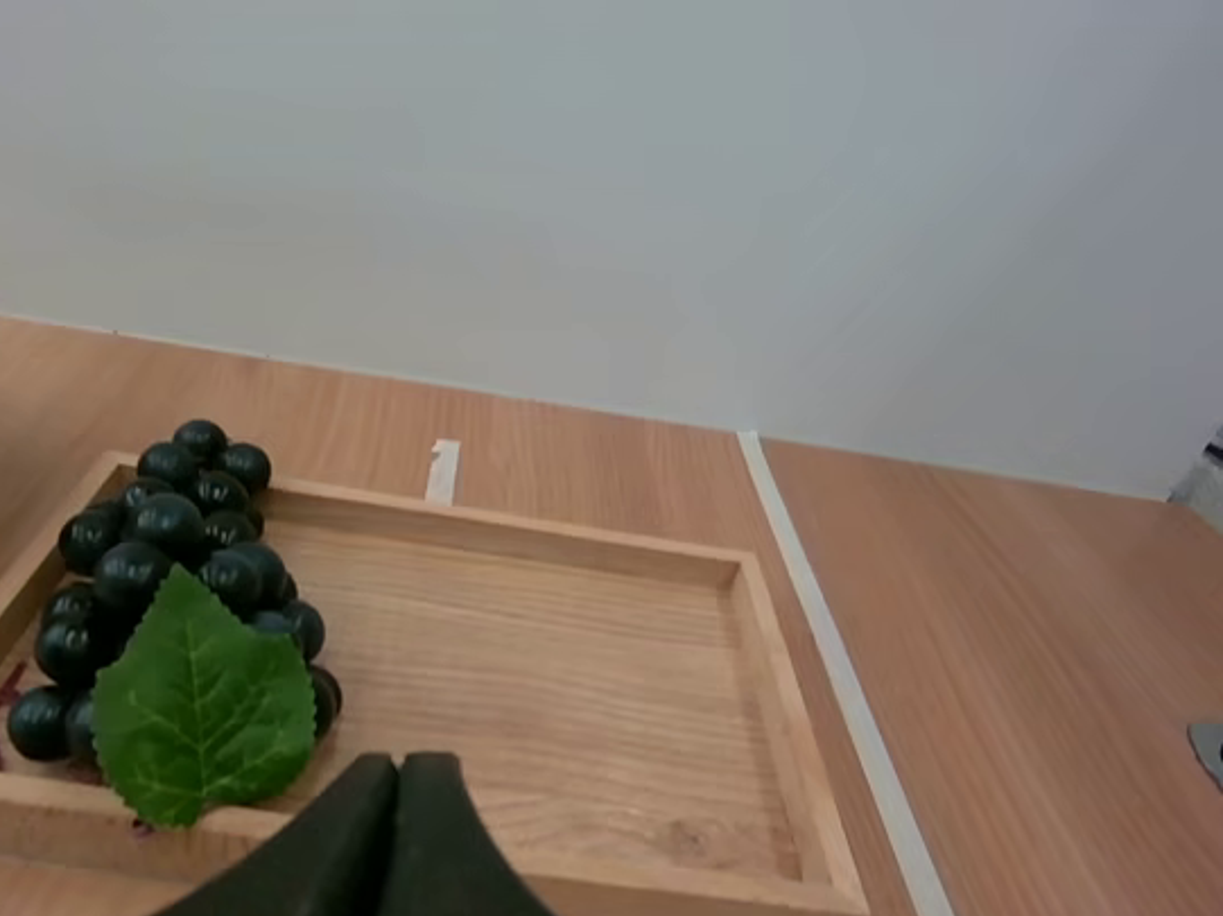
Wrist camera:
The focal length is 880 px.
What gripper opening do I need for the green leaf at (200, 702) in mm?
53
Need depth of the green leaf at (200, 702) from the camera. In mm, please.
217
